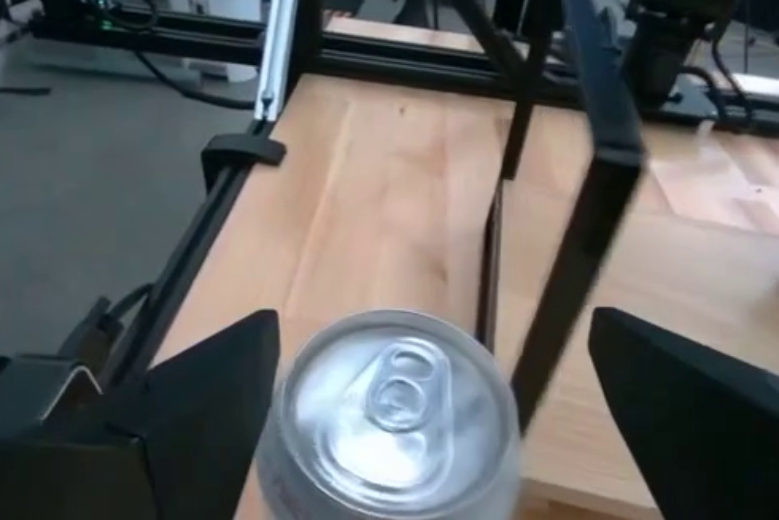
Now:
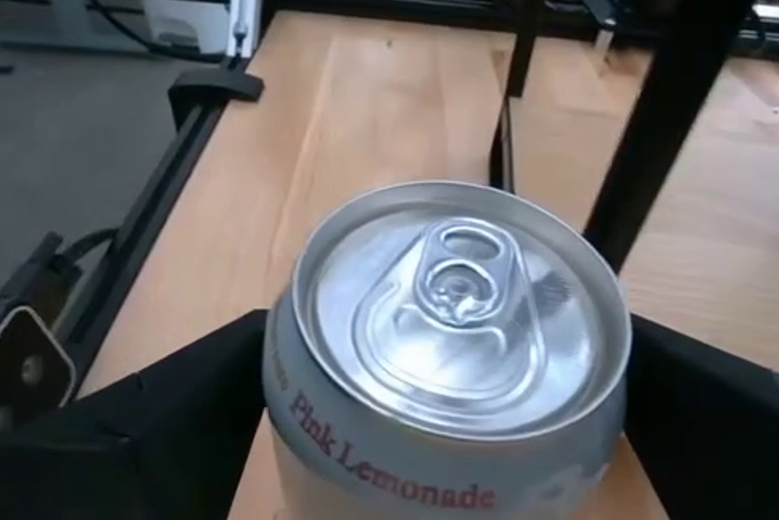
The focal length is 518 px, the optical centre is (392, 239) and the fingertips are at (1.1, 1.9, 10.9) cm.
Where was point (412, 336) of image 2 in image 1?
[360, 436]
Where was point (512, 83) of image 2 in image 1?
[506, 163]
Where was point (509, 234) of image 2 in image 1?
[444, 355]
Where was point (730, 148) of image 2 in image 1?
[697, 237]
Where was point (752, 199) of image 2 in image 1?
[711, 289]
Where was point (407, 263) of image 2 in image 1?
[365, 377]
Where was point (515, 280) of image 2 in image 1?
[441, 396]
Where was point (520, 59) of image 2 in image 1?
[515, 137]
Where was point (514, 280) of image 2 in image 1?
[440, 396]
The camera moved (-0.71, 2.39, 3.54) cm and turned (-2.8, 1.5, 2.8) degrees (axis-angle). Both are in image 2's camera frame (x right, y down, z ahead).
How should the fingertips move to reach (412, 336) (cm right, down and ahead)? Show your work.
Same point in image 1: (360, 436)
Lens distortion: small
Corrected for the turn = (360, 436) rotated by (2.8, -1.5, -2.8) degrees = (356, 409)
Parallax in y = 409 - 336 = 73 px
Pixels from centre = 409 - 239 = 170 px
Depth = (focal length * move down - pixels from centre * move ahead) / parallax = (518 * 2.39 - 170 * 3.54) / 73 = (1238.02 - 601.8) / 73 = 636.22 / 73 = 8.7 cm
Right of the camera = (x - centre x) * depth / focal length = (412 - 392) * 8.7 / 518 = 0.3 cm
Down from the camera = (y - centre y) * depth / focal length = (336 - 239) * 8.7 / 518 = 1.6 cm
From the fingertips = (right, down, depth) - fingertips = (0.3, 1.6, 8.7) - (1.1, 1.9, 10.9) = (-0.8, -0.3, -2.2) cm
If I closed now, would that point be between the fingertips? yes
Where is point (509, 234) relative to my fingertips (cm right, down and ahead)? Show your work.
Same point in image 1: (444, 355)
Lens distortion: small
Corrected for the turn = (444, 355) rotated by (2.8, -1.5, -2.8) degrees = (435, 326)
Parallax in y = 326 - 234 = 92 px
Pixels from centre = 326 - 239 = 87 px
Depth = (focal length * move down - pixels from centre * move ahead) / parallax = (518 * 2.39 - 87 * 3.54) / 92 = (1238.02 - 307.98) / 92 = 930.04 / 92 = 10.1 cm
Right of the camera = (x - centre x) * depth / focal length = (509 - 392) * 10.1 / 518 = 2.3 cm
Down from the camera = (y - centre y) * depth / focal length = (234 - 239) * 10.1 / 518 = -0.1 cm
From the fingertips = (right, down, depth) - fingertips = (2.3, -0.1, 10.1) - (1.1, 1.9, 10.9) = (1.2, -2.0, -0.8) cm
If I closed now, would that point be between the fingertips? no
